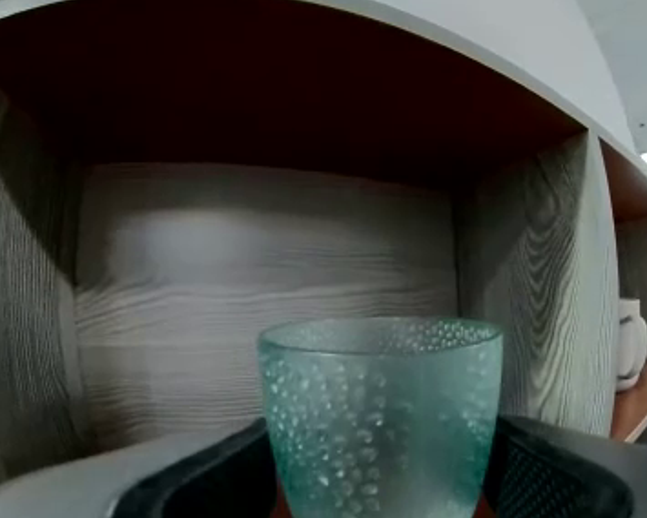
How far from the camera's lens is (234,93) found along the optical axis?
0.388 ft

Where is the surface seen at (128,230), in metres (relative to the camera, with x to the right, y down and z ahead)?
(-0.125, -0.020, 0.166)

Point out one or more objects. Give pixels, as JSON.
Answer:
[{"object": "teal dimpled glass cup", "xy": [381, 449]}]

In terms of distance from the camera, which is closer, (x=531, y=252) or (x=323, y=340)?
(x=323, y=340)

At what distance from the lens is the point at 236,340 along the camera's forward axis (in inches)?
6.86

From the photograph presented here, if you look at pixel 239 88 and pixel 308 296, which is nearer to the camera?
pixel 239 88

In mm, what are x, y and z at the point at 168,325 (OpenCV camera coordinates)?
(-99, 40, 166)

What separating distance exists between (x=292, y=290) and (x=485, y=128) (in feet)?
0.509

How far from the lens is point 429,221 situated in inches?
8.72

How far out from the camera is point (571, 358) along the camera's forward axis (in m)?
0.115

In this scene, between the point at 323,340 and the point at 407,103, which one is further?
the point at 407,103

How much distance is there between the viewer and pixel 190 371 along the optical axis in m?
0.165

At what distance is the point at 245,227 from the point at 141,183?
76mm

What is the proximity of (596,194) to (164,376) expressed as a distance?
280 millimetres

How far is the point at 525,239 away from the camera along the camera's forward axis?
153 mm

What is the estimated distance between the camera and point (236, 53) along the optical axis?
0.094 m

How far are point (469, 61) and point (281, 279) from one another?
0.158 metres

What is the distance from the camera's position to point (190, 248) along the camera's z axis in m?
0.175
